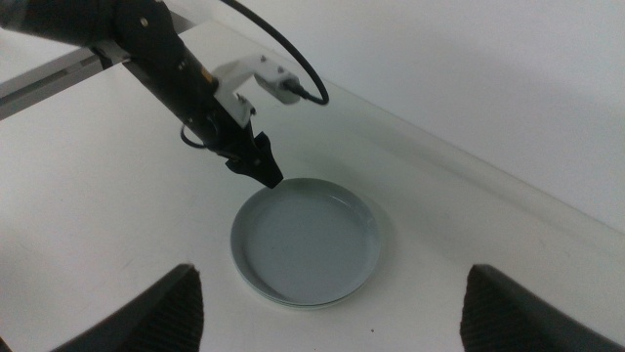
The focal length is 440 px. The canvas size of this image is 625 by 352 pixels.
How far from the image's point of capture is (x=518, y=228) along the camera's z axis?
58.9 cm

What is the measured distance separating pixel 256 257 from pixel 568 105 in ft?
1.390

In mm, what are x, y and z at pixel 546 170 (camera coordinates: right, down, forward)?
(332, -10, 612)

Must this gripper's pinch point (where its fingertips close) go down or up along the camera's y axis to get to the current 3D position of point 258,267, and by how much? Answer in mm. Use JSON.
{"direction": "down", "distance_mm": 74}

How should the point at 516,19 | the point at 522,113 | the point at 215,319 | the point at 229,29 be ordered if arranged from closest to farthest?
the point at 215,319
the point at 516,19
the point at 522,113
the point at 229,29

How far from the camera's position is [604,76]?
497 mm

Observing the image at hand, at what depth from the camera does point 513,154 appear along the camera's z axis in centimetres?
63.1

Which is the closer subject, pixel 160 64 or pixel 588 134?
pixel 160 64

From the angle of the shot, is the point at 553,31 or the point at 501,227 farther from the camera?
the point at 501,227

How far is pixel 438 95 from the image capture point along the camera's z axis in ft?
2.157

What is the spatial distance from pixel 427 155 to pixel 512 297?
0.599 meters

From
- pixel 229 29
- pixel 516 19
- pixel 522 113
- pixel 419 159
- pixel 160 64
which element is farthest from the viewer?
pixel 229 29

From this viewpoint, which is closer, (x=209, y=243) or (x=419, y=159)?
(x=209, y=243)

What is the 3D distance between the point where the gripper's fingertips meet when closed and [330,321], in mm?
394

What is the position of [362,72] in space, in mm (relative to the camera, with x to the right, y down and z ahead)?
(94, -173, 728)

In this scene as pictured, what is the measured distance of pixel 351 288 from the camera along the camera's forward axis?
50.4 cm

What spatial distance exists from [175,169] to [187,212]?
8.4 centimetres

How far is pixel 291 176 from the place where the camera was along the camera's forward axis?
63.6cm

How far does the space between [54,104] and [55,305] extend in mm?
372

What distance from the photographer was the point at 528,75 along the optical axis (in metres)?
0.553

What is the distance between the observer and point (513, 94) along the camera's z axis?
1.903 feet

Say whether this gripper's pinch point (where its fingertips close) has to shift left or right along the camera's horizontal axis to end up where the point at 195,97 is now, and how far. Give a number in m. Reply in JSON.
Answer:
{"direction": "left", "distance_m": 0.111}

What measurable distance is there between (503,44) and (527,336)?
543 mm

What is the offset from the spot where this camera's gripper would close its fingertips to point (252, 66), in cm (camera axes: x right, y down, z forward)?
(-6.2, -14.6, 33.1)

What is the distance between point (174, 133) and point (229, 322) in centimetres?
32.7

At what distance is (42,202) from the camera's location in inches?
23.11

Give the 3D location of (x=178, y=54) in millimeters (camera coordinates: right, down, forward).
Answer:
(-113, -110, 392)
